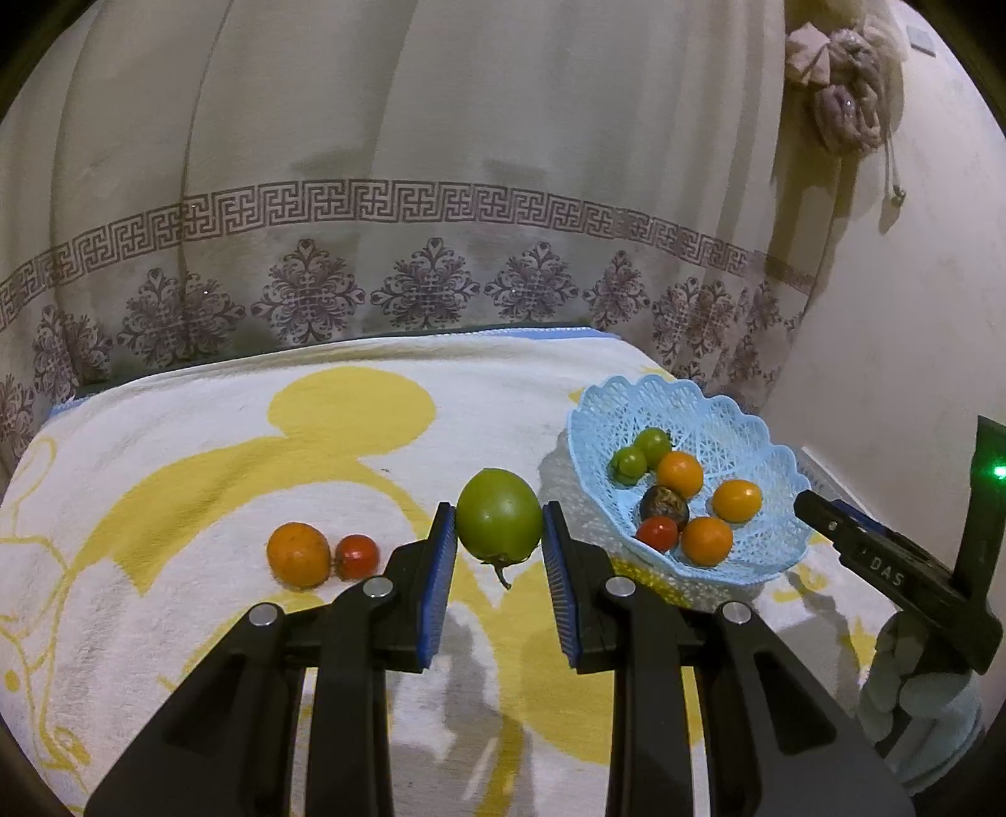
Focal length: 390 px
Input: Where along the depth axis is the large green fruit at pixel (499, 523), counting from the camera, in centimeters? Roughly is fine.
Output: Close to 11 cm.
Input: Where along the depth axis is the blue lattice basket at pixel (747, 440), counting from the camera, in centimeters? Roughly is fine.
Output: Close to 31 cm.
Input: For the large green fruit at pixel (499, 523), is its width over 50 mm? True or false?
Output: false
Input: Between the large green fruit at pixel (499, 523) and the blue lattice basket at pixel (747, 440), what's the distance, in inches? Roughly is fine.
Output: The distance is about 12 in.
